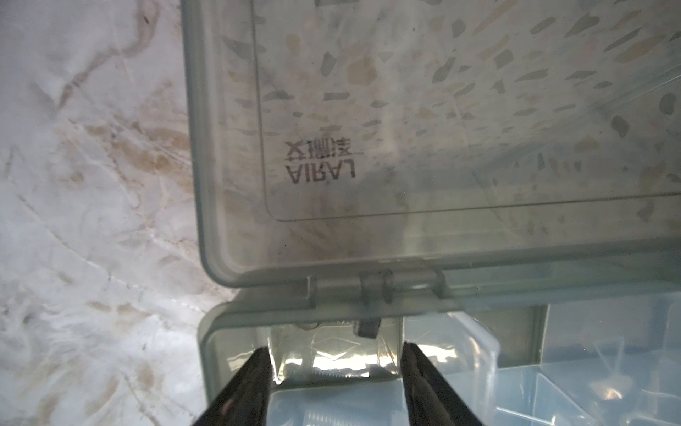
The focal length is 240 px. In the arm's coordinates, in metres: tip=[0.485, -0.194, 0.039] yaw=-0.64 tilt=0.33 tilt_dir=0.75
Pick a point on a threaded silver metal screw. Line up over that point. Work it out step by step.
Threaded silver metal screw: at (338, 372)
Going straight down, the gripper lands at: (330, 322)
Error right in the image ≈ 0.004 m
Error up in the image ≈ -0.027 m
Image right, in the arm's axes = (cos(yaw), sin(yaw)) = (cos(-0.64), sin(-0.64)) = (0.802, -0.597)
Image up, in the arm's axes = (-sin(yaw), cos(yaw)) = (0.597, 0.802)
Move = error right × image right + error up × image up = 0.004 × (0.802, -0.597) + (-0.027) × (0.597, 0.802) = (-0.013, -0.024) m
Goal = tip + move = (0.485, -0.194) + (-0.013, -0.024) = (0.472, -0.218) m
Length of the move = √((-0.013)² + (-0.024)²) = 0.027 m
Lined up already (within 0.02 m)? 0.027 ≥ 0.02, so no
